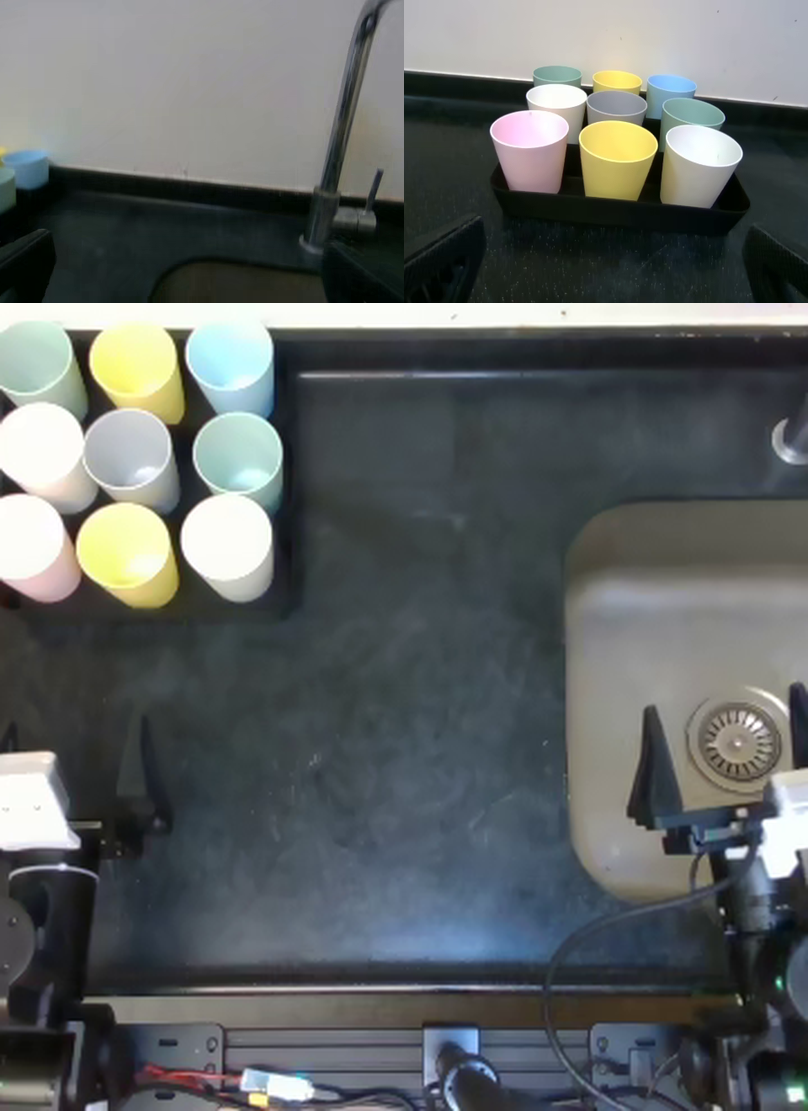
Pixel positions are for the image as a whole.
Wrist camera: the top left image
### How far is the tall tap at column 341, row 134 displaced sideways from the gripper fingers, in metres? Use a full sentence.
The sideways correction needed to align the end effector with the tall tap at column 341, row 134 is 0.198 metres right.

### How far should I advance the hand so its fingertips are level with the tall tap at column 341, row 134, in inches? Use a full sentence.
Only counting the approach direction, the tall tap at column 341, row 134 is forward of the fingertip plane by 10.5 inches.

